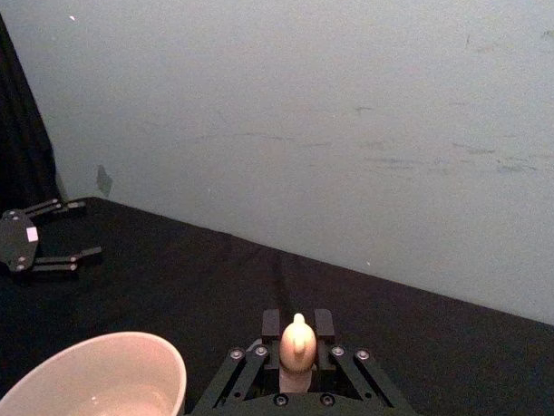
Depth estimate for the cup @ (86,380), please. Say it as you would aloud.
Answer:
Twelve inches
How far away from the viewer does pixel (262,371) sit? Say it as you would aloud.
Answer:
Five inches
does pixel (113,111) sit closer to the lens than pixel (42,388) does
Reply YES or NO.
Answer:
NO
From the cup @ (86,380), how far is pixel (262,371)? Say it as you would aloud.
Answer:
Nine inches
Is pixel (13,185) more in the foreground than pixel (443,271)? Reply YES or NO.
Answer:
NO
